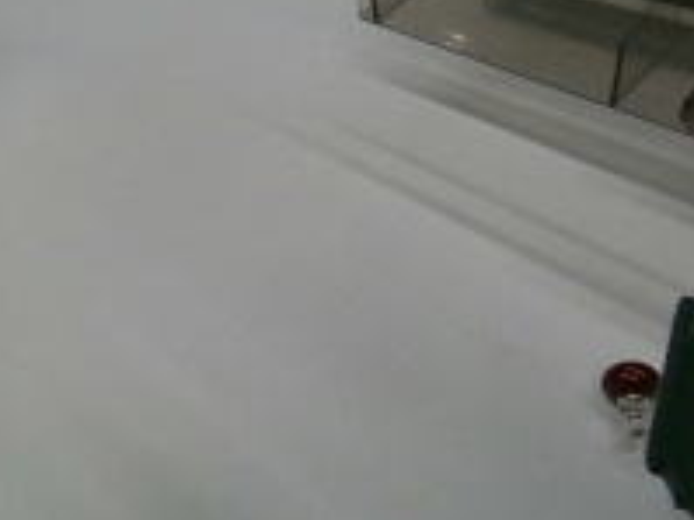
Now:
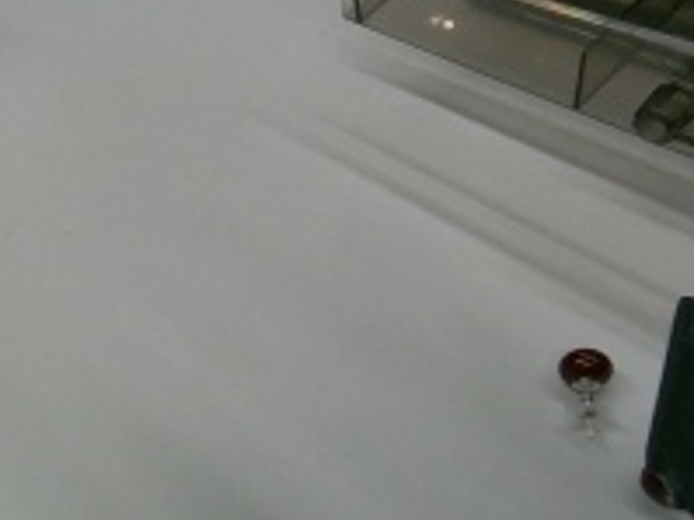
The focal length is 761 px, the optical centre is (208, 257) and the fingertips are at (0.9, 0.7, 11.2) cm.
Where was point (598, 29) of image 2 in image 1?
[639, 14]
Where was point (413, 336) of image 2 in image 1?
[437, 350]
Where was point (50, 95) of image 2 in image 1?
[55, 104]
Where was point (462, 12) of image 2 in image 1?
[481, 18]
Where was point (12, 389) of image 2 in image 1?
[5, 403]
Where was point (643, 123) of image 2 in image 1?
[691, 114]
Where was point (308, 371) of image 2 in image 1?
[319, 387]
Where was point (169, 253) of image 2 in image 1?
[172, 263]
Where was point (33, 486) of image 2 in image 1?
[24, 506]
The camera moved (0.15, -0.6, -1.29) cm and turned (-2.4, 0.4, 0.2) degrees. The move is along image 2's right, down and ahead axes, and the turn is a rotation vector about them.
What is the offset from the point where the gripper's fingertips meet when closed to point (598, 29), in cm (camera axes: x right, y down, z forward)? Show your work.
Same point in image 1: (639, 14)
Lens distortion: small
Without the rotation = (639, 14) rotated by (2.4, -0.4, -0.2) degrees = (637, -22)
Parallax in y = -22 − 29 = -51 px
Pixels from centre = -22 − 257 = -279 px
Depth = (focal length × move down − pixels from centre × move ahead) / parallax = (761 × (-0.6) − (-279) × (-1.29)) / (-51) = (-456.6 − 359.91) / (-51) = -816.51 / (-51) = 16.0 cm
Right of the camera = (x − centre x) × depth / focal length = (598 − 208) × 16.0 / 761 = 8.2 cm
Down from the camera = (y − centre y) × depth / focal length = (29 − 257) × 16.0 / 761 = -4.8 cm
From the fingertips = (right, down, depth) − fingertips = (8.2, -4.8, 16.0) − (0.9, 0.7, 11.2) = (7.3, -5.5, 4.8) cm
Between the fingers? no
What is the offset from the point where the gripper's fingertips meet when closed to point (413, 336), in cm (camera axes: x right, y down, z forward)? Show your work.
Same point in image 1: (437, 350)
Lens distortion: small
Without the rotation = (437, 350) rotated by (2.4, -0.4, -0.2) degrees = (431, 317)
Parallax in y = 317 − 336 = -19 px
Pixels from centre = 317 − 257 = 60 px
Depth = (focal length × move down − pixels from centre × move ahead) / parallax = (761 × (-0.6) − 60 × (-1.29)) / (-19) = (-456.6 − (-77.4)) / (-19) = -379.2 / (-19) = 20.0 cm
Right of the camera = (x − centre x) × depth / focal length = (413 − 208) × 20.0 / 761 = 5.4 cm
Down from the camera = (y − centre y) × depth / focal length = (336 − 257) × 20.0 / 761 = 2.1 cm
From the fingertips = (right, down, depth) − fingertips = (5.4, 2.1, 20.0) − (0.9, 0.7, 11.2) = (4.5, 1.4, 8.8) cm
Between the fingers? no
